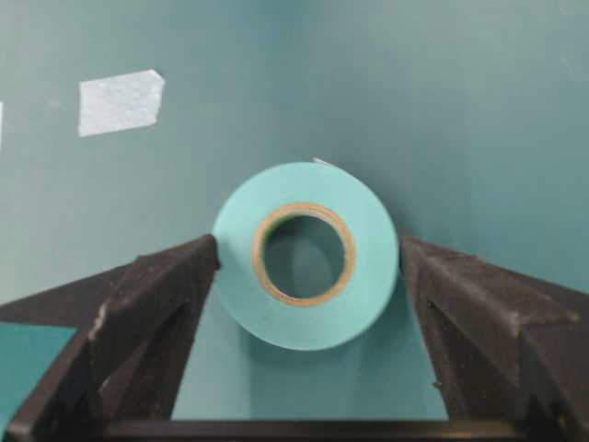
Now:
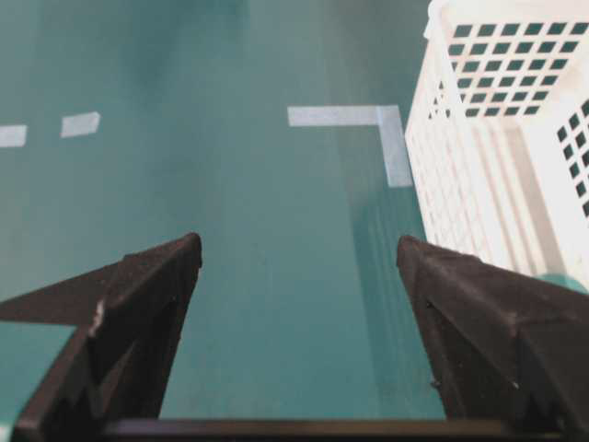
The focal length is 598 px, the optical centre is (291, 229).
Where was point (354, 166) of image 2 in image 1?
out of view
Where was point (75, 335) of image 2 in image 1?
on the gripper
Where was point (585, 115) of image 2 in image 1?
out of view
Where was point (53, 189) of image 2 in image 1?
[68, 277]
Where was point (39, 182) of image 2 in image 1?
[35, 258]
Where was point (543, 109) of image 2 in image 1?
out of view
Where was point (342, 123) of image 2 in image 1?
out of view
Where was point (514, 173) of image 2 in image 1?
out of view
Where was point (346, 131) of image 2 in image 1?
out of view
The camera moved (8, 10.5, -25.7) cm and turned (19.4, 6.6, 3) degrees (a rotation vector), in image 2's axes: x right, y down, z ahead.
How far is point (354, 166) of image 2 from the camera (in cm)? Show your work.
Match in image 1: out of view, so can't triangulate
Depth by eye ~ 44.0 cm
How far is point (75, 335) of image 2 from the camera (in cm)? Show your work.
Match in image 1: it moves with the camera, so can't triangulate
Depth by eye ~ 8.5 cm
